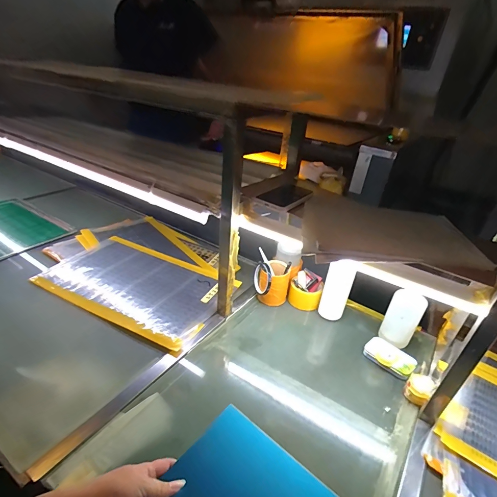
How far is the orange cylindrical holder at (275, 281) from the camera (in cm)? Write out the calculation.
Edges: (273, 259), (273, 306)
Physical size ≈ 13.6 cm
Size in pixels = 306 − 259 = 47 px
Focal length ≈ 320 px
Distance from the camera = focal length × physical size ÷ size in pixels = 320 × 13.6 ÷ 47 = 92.6 cm
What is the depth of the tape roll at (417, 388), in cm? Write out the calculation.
Edges: (427, 375), (412, 403)
Physical size ≈ 6.9 cm
Size in pixels = √((427 − 412)² + (403 − 375)²) = 32 px
Distance from the camera = focal length × physical size ÷ size in pixels = 320 × 6.9 ÷ 32 = 69.0 cm
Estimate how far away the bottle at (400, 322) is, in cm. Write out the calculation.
Edges: (415, 291), (388, 342)
Physical size ≈ 13.9 cm
Size in pixels = √((415 − 388)² + (342 − 291)²) = 58 px
Distance from the camera = focal length × physical size ÷ size in pixels = 320 × 13.9 ÷ 58 = 76.7 cm
